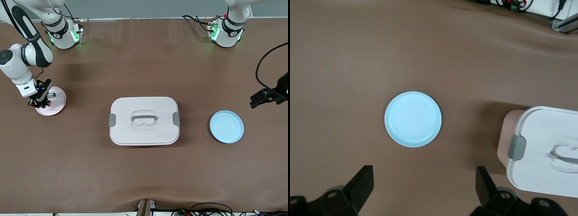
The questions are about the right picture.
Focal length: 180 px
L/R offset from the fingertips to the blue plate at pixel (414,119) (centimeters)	left: 6.3
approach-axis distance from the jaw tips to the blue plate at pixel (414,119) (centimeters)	42.5
